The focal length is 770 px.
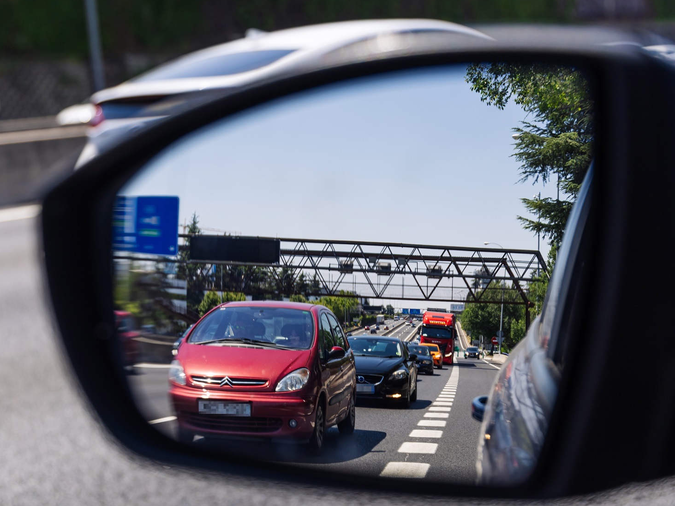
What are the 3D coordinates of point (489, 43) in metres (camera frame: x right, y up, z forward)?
(0.23, 0.32, 1.19)

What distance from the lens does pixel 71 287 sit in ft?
5.06

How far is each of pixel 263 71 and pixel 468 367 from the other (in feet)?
21.7

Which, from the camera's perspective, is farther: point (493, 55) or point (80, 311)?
point (80, 311)

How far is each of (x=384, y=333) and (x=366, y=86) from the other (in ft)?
1.25

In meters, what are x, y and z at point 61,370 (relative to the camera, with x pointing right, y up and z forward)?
(-2.05, -0.87, 5.61)

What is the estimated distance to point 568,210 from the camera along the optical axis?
1077 millimetres

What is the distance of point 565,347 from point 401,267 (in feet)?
0.84

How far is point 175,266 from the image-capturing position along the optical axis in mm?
1296

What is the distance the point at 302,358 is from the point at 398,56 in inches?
18.8

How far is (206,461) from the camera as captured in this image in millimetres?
1363

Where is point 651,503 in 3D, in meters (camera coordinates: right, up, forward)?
(1.33, -1.07, 3.32)

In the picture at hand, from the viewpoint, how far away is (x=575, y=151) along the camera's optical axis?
108 cm

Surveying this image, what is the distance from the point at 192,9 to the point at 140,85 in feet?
69.2

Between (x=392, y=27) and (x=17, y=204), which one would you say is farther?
(x=17, y=204)

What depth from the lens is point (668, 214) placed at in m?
0.99

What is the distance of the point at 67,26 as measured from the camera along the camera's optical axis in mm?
25613

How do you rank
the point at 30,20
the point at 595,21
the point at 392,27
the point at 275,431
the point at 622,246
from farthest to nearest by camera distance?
the point at 595,21, the point at 30,20, the point at 392,27, the point at 275,431, the point at 622,246

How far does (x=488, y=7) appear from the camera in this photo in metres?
32.2

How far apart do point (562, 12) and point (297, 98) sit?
1393 inches

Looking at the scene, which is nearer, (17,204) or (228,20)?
(17,204)

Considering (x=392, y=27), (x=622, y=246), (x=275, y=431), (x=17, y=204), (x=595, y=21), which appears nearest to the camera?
(x=622, y=246)

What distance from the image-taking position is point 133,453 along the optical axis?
4.91ft
